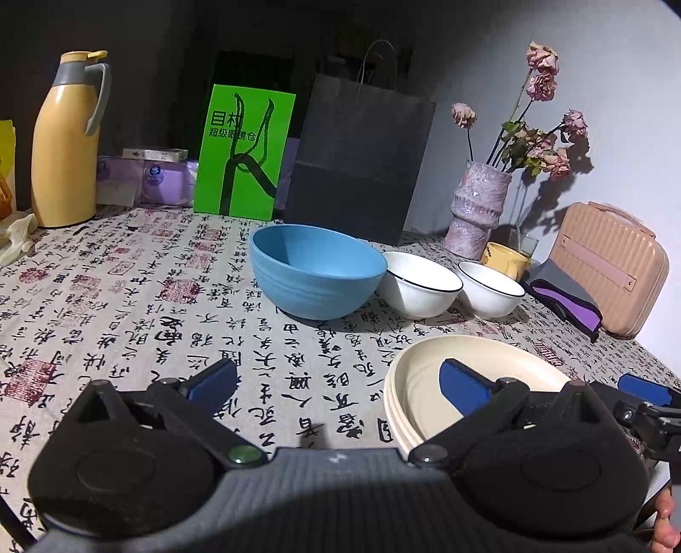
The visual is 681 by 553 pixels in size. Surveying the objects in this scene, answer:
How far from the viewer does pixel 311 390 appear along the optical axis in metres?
0.25

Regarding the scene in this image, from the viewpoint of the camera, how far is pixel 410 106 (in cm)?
57.7

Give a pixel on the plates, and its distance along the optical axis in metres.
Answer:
[426,396], 0.246 metres

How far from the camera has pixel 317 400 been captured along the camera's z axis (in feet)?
0.79

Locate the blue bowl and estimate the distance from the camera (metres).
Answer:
[317, 277], 0.277 metres

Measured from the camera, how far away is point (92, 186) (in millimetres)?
437

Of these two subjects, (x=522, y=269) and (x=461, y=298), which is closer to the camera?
(x=461, y=298)

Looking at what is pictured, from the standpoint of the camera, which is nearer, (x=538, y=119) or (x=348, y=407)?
(x=348, y=407)

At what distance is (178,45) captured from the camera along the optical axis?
2124 millimetres

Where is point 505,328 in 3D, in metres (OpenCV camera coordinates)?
(0.258, 0.069, 0.441)

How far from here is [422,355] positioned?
277 mm

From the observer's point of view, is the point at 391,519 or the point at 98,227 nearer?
the point at 391,519

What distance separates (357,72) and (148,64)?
79.82 inches

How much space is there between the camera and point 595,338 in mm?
462

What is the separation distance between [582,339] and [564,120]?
53.6 cm

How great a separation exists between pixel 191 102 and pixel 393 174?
3873 millimetres

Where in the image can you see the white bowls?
[419,283]

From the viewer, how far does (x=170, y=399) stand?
0.08 metres

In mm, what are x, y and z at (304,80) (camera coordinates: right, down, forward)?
(-462, -2736, 3650)

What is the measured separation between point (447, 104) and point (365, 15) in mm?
2213
